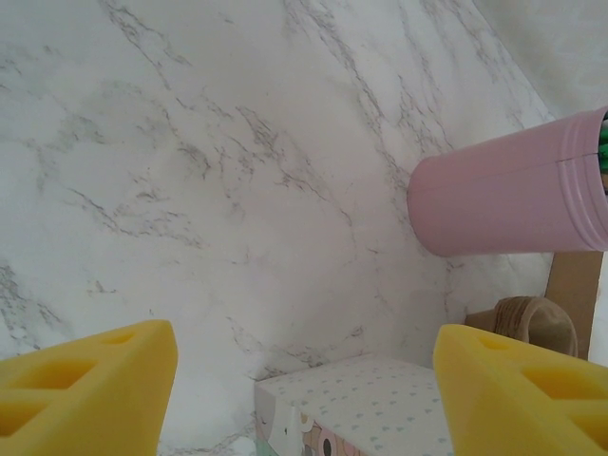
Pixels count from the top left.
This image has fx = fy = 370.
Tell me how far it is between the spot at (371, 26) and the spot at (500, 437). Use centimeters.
37.2 cm

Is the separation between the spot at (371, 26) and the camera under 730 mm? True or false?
true

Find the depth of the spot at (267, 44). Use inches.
11.4 in

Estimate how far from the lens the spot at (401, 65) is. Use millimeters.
373 mm

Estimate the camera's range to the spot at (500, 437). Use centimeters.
6.5 cm

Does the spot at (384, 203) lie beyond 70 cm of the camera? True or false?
false

